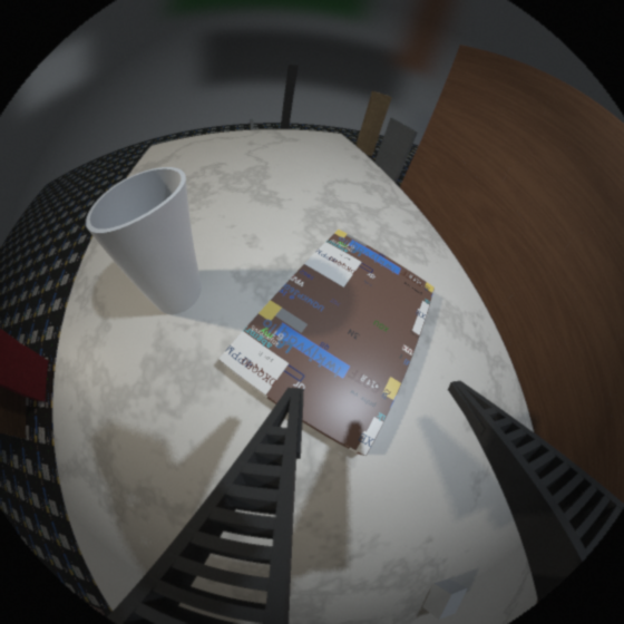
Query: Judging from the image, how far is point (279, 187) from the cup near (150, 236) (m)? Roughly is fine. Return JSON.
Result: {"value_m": 0.25}
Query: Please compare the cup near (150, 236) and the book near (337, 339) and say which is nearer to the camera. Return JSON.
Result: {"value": "cup"}
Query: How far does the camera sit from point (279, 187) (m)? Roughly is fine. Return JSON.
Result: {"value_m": 0.30}
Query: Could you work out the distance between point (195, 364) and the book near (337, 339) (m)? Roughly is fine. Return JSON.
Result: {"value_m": 0.11}
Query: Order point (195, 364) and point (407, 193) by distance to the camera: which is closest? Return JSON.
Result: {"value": "point (195, 364)"}
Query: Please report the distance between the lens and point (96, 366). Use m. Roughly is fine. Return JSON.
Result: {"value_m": 0.14}
